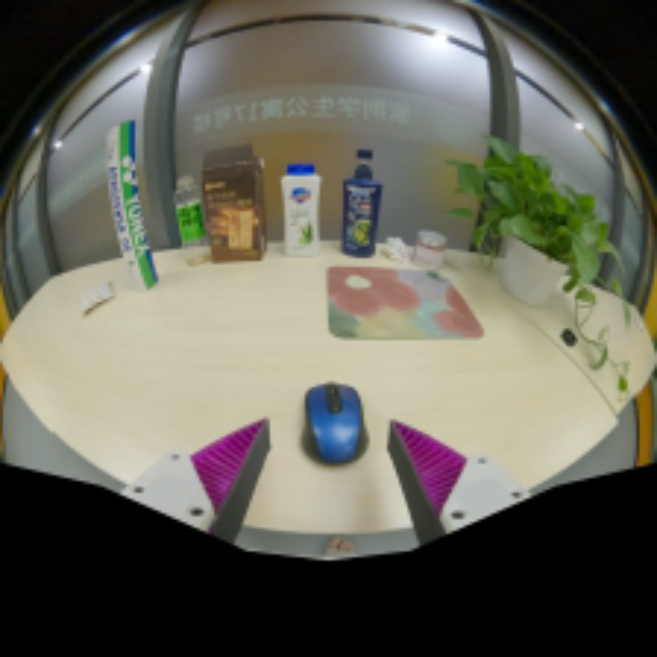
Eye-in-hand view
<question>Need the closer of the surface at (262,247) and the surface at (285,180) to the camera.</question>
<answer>The surface at (285,180).</answer>
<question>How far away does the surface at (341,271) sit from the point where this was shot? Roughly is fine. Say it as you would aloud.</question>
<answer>Four hundred ninety-four millimetres.</answer>
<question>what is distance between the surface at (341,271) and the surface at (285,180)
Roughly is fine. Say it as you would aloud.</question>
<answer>Two hundred fourteen millimetres.</answer>
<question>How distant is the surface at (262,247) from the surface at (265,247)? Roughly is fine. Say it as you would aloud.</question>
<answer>Thirty-two millimetres.</answer>
